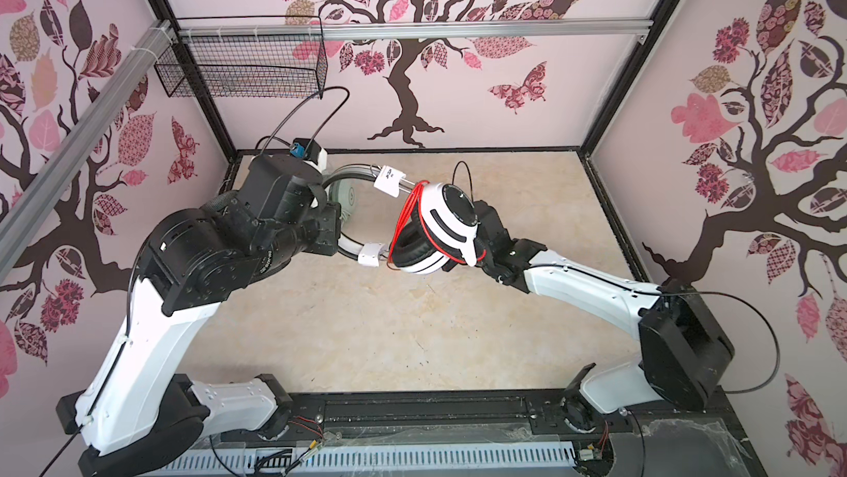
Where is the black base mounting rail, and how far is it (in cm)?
(358, 418), 76.9 cm
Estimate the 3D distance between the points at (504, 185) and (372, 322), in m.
0.576
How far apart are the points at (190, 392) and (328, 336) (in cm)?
40.1
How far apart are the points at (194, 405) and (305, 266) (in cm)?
52.3
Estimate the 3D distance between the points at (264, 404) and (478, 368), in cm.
45.2
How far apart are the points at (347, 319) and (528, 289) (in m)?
0.460
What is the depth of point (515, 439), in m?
0.734
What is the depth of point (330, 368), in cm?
82.8
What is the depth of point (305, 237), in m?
0.450
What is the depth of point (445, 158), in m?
1.222
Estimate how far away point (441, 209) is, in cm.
46.9
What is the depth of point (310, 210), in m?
0.482
